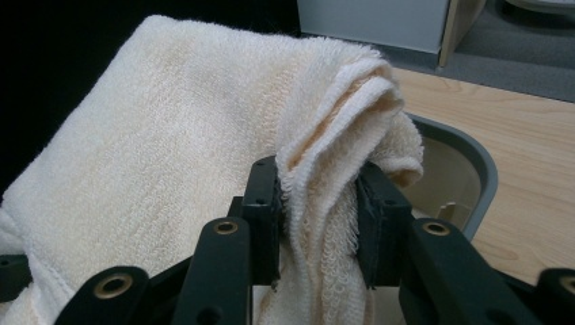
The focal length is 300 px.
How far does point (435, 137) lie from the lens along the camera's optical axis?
0.597 feet

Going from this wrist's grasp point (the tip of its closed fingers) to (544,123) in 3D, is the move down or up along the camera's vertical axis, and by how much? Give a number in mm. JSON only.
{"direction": "up", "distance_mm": 42}

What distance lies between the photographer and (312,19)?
139.8 cm

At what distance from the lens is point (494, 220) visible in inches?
8.76

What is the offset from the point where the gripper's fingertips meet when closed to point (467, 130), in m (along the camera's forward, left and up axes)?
(0.172, -0.166, 0.037)

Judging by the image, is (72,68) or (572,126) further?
(72,68)

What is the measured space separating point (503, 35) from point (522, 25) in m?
0.12

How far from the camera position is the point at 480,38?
134.7 centimetres

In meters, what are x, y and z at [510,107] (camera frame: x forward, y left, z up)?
(0.293, -0.224, 0.055)

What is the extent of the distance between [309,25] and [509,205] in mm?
1387

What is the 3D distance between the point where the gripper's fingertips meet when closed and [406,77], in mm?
301

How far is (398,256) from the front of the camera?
75mm

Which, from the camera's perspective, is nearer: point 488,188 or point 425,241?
point 425,241

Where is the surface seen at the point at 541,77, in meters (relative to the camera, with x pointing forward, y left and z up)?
(1.112, -0.968, 0.321)

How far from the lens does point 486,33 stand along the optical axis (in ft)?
4.48

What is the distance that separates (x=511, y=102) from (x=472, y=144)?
190mm

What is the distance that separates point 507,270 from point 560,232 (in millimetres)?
51

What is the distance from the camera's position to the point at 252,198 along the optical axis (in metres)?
0.08

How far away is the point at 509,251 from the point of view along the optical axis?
0.676 feet

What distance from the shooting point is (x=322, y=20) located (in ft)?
4.52

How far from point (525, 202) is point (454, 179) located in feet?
0.31

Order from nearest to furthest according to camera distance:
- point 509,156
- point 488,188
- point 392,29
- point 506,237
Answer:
point 488,188
point 506,237
point 509,156
point 392,29

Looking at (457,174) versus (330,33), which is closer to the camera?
(457,174)

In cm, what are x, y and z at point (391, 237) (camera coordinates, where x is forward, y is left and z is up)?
(7.4, -2.6, -1.9)

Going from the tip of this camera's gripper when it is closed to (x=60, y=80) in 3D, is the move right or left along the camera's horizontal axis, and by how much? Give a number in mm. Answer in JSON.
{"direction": "left", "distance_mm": 624}

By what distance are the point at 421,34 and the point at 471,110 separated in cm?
109.1

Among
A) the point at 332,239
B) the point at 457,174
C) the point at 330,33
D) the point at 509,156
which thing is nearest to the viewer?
the point at 332,239
